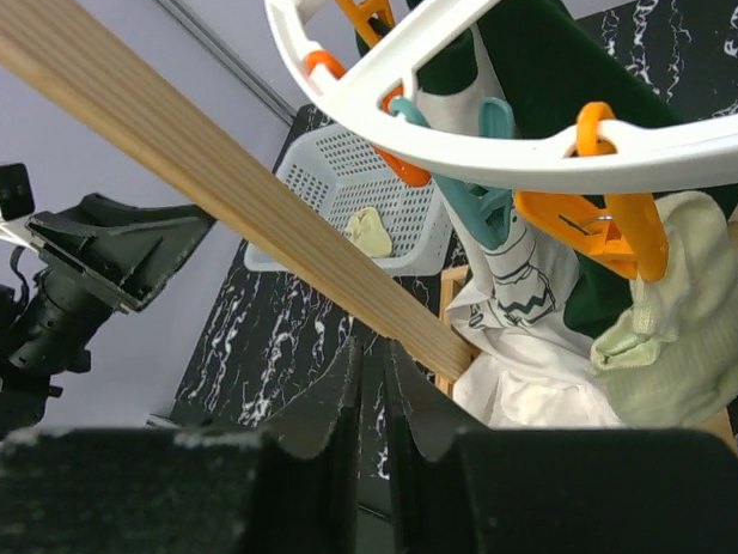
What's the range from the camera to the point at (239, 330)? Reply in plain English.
About 33.8 in.
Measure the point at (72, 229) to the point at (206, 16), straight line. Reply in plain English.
Roughly 29.8 in in a straight line.
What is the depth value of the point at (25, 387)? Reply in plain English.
Maybe 15.8 in.
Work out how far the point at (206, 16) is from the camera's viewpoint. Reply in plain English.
I'd say 36.6 in.
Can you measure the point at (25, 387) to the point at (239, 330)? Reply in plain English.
Approximately 18.1 in.
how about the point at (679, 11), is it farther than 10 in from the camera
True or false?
True.
